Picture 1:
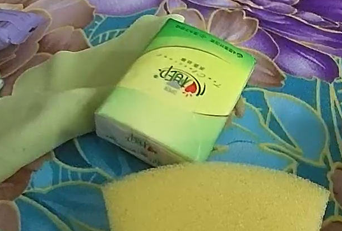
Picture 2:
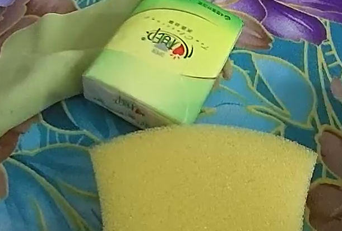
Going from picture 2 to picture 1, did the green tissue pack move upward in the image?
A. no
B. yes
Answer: A
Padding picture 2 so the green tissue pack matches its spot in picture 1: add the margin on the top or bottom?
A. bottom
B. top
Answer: B
